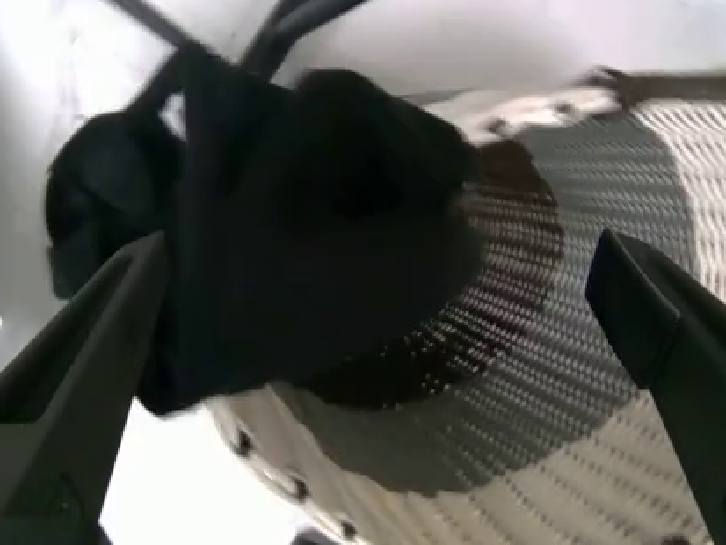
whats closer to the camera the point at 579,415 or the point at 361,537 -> the point at 361,537
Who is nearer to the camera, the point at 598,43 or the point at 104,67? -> It's the point at 104,67.
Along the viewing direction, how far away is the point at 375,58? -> Maybe 0.681 metres.
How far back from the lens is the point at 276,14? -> Roughly 0.608 metres from the viewpoint.
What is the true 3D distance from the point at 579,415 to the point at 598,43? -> It's about 0.560 metres.
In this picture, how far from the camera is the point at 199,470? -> About 0.682 metres.
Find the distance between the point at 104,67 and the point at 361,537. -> Roughly 0.502 metres.
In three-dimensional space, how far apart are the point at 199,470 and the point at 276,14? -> Close to 0.535 metres.
